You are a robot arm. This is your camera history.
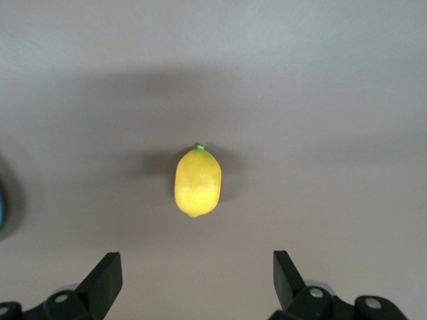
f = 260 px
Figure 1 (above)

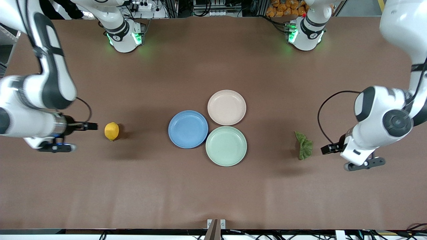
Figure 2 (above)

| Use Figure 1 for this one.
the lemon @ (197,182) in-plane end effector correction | 9 mm to the left and 16 mm up |
